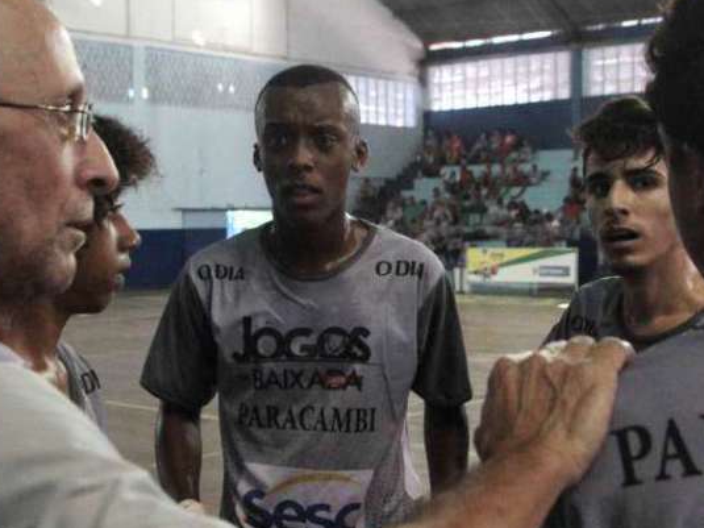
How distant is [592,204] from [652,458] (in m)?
1.98

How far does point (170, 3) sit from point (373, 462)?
22.5m

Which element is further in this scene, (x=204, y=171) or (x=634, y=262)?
(x=204, y=171)

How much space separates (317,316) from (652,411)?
194 cm

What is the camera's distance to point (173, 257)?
24554 mm

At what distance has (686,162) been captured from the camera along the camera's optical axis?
136 cm

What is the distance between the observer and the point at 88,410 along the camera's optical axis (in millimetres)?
2857

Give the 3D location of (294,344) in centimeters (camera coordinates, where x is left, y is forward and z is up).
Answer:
(17, 315, -24)

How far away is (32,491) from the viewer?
993 mm

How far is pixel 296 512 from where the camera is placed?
3046mm

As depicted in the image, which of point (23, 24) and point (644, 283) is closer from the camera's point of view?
point (23, 24)

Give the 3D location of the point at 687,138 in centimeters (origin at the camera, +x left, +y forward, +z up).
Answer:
(-41, 133, 15)

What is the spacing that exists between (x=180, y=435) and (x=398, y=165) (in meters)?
27.7

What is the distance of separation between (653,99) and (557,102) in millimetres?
28093

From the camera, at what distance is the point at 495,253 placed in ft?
68.4

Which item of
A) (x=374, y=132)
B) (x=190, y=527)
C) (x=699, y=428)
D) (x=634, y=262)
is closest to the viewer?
(x=190, y=527)

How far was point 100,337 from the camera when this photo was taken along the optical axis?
585 inches

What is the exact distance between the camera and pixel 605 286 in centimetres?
322

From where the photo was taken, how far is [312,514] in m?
3.04

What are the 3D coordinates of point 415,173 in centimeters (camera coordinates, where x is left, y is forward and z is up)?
(-181, 3075, 260)

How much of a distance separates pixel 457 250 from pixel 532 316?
23.2 feet

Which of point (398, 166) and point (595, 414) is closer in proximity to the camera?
point (595, 414)

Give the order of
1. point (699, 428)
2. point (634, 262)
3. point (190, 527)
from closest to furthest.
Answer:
point (190, 527)
point (699, 428)
point (634, 262)
